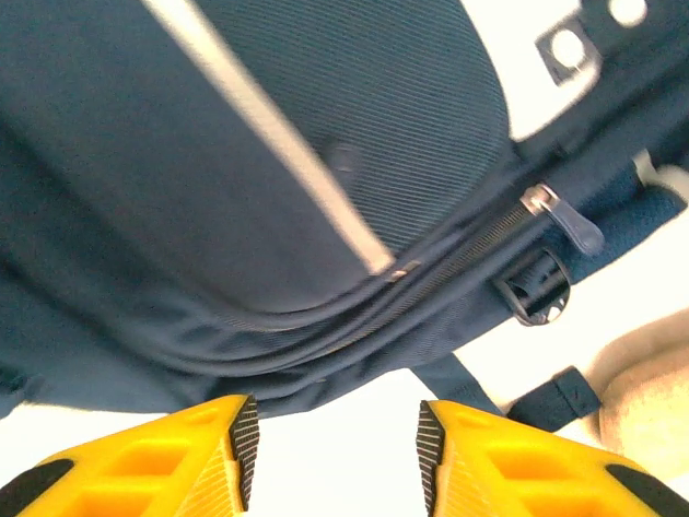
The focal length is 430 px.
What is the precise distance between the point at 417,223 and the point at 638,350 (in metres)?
0.20

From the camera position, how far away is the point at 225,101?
146 mm

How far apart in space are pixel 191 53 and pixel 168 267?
0.236 ft

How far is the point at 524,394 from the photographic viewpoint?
0.24 m

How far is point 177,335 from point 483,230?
132 millimetres

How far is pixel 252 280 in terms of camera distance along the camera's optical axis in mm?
149

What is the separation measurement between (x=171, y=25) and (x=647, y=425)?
29.5 centimetres

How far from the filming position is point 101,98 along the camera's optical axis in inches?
5.31

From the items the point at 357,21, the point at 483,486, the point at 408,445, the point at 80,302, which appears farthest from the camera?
the point at 408,445

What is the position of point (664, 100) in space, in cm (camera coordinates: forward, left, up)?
(21.2, -15.6, 7.7)

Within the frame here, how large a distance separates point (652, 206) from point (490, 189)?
9.2 cm

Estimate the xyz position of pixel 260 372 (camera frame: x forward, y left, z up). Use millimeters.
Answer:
(158, 31, -42)

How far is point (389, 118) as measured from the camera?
0.17 m

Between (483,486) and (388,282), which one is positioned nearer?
(483,486)

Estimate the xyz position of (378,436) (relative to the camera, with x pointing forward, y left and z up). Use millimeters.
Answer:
(221, -18, -92)

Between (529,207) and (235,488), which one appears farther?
(529,207)

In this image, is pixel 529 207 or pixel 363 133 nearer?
pixel 363 133

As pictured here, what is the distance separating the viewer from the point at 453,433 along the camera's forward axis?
0.07m

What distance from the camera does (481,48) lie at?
0.17m

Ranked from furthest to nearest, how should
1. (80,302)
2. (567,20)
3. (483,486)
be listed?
(567,20) → (80,302) → (483,486)

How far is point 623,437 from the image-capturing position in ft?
0.78

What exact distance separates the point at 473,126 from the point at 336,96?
0.06 metres

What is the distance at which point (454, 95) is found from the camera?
0.17 m
